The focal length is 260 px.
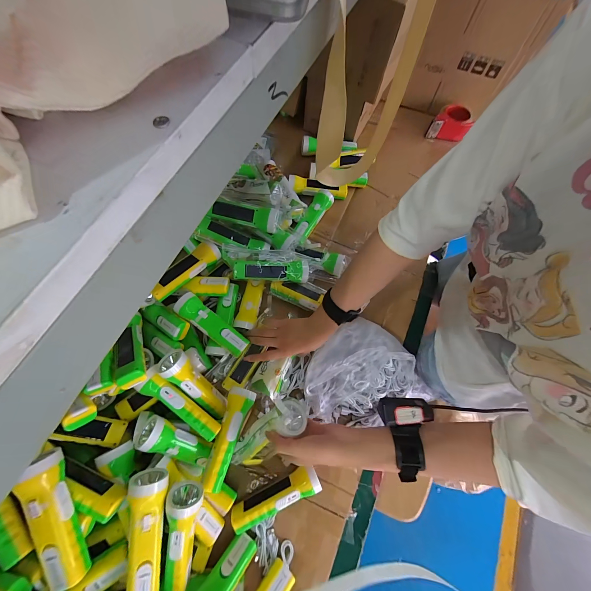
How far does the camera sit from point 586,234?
0.633ft

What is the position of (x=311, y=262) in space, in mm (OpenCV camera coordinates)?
(39, -77, 613)

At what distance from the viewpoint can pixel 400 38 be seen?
494 millimetres

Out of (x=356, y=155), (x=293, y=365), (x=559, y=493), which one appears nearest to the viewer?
(x=559, y=493)

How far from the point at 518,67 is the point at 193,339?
113.9 centimetres

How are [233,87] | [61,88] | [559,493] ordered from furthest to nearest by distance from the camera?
[559,493], [233,87], [61,88]

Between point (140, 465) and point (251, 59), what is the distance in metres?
0.626

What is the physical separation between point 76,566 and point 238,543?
0.754 feet

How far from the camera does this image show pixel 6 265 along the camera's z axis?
9.0 cm

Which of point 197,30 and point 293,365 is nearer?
point 197,30

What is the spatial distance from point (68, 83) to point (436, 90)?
1.050 meters

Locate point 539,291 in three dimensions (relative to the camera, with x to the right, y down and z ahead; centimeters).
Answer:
(21.7, -0.3, 22.9)

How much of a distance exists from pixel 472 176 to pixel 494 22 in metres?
0.828

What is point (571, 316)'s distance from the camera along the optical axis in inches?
7.90

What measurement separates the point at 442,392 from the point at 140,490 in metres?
0.589

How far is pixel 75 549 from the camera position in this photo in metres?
0.343

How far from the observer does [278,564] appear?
448 millimetres

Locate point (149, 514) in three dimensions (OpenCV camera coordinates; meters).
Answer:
(-0.212, 0.318, 0.373)

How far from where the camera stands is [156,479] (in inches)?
16.07

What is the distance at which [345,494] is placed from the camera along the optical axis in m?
0.512

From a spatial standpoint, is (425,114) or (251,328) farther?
(425,114)

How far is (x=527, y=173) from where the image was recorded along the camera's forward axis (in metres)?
0.206

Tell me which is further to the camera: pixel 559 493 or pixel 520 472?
pixel 520 472
